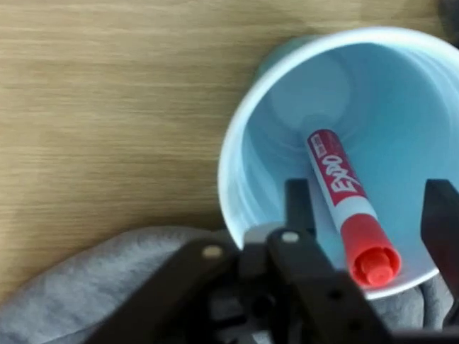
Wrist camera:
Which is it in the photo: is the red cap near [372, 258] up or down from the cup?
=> down
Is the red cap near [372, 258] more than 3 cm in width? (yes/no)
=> No.
